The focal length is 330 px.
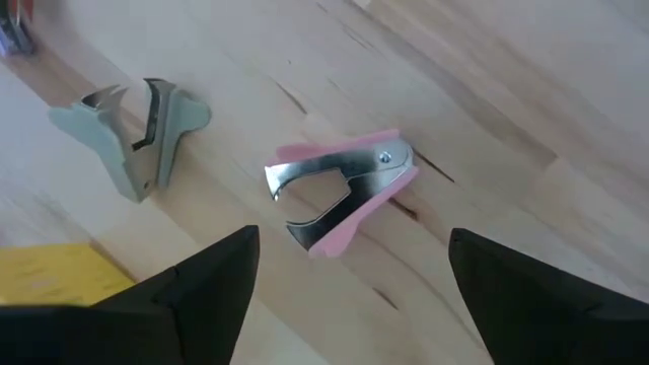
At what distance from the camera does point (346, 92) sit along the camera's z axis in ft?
0.435

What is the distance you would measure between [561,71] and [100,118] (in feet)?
0.526

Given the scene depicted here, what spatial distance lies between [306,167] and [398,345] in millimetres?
85

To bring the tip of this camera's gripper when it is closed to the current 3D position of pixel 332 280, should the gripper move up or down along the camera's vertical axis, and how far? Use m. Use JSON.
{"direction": "down", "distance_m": 0.024}

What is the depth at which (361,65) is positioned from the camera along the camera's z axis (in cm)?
12.9

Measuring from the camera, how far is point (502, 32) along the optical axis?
0.373 feet

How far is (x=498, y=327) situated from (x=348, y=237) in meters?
0.054

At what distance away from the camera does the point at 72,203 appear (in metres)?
0.183

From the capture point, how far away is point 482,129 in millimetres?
120

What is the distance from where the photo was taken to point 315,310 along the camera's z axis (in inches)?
5.87

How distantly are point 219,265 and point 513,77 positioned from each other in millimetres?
114

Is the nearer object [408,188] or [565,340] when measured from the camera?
[565,340]

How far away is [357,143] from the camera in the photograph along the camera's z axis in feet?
0.403

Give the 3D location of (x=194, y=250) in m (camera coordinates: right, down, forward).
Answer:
(-0.065, 0.033, 0.164)

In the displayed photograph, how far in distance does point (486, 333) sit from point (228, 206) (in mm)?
115

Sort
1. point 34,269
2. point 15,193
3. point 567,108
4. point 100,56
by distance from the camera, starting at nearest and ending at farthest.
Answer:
1. point 567,108
2. point 34,269
3. point 100,56
4. point 15,193

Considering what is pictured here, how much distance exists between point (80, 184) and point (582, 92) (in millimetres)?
234

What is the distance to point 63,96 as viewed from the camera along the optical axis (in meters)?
0.175

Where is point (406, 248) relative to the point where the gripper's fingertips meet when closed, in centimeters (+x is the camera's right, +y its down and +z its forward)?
(2.3, 0.8, 2.5)

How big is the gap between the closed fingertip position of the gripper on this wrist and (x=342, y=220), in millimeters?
15

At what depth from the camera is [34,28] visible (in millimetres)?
173

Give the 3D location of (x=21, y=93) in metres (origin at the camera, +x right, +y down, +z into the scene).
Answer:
(-0.169, -0.051, 0.183)

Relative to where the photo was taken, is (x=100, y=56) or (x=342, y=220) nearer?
(x=342, y=220)

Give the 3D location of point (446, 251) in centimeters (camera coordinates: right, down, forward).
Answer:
(4.8, 2.7, 13.0)

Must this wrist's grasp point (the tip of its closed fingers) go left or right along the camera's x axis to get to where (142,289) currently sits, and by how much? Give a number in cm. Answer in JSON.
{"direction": "left", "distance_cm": 4.6}

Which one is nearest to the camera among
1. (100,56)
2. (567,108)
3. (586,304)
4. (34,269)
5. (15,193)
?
(586,304)

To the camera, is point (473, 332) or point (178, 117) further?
point (178, 117)
